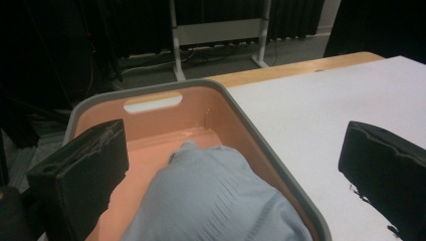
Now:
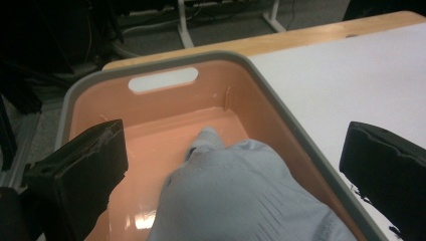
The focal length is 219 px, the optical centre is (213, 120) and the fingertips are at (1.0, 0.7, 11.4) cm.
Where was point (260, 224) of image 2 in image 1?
[219, 197]
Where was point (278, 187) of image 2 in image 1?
[237, 174]
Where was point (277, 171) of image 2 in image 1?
[239, 164]
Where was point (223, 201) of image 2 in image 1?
[192, 183]
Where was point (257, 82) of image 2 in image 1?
[228, 102]
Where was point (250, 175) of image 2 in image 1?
[216, 165]
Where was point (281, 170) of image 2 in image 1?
[242, 163]
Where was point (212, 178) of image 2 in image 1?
[185, 168]
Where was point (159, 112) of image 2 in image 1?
[149, 130]
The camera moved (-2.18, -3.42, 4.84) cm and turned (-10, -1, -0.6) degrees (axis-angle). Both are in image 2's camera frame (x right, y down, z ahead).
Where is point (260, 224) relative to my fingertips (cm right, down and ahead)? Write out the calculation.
Same point in image 1: (219, 197)
Lens distortion: small
With the camera's turn undone = (219, 197) rotated by (10, 1, 0.6) degrees = (222, 156)
Shift in y = 156 - 224 = -68 px
Pixels from centre = 156 - 120 = 36 px
Depth = (focal length * move down - pixels from centre * move ahead) / shift = (219 * (-3.42) - 36 * 4.84) / (-68) = (-748.98 - 174.24) / (-68) = -923.22 / (-68) = 13.6 cm
Right of the camera = (x - centre x) * depth / focal length = (260 - 213) * 13.6 / 219 = 2.9 cm
Down from the camera = (y - centre y) * depth / focal length = (224 - 120) * 13.6 / 219 = 6.5 cm
Offset = (right, down, depth) - fingertips = (2.9, 6.5, 13.6) - (1.0, 0.7, 11.4) = (1.9, 5.8, 2.2) cm
Between the fingers? no
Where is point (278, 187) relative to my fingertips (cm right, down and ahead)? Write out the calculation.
Same point in image 1: (237, 174)
Lens distortion: small
With the camera's turn undone = (237, 174) rotated by (10, 1, 0.6) degrees = (240, 135)
Shift in y = 135 - 187 = -52 px
Pixels from centre = 135 - 120 = 15 px
Depth = (focal length * move down - pixels from centre * move ahead) / shift = (219 * (-3.42) - 15 * 4.84) / (-52) = (-748.98 - 72.6) / (-52) = -821.58 / (-52) = 15.8 cm
Right of the camera = (x - centre x) * depth / focal length = (278 - 213) * 15.8 / 219 = 4.7 cm
Down from the camera = (y - centre y) * depth / focal length = (187 - 120) * 15.8 / 219 = 4.8 cm
Offset = (right, down, depth) - fingertips = (4.7, 4.8, 15.8) - (1.0, 0.7, 11.4) = (3.7, 4.1, 4.4) cm
Between the fingers? no
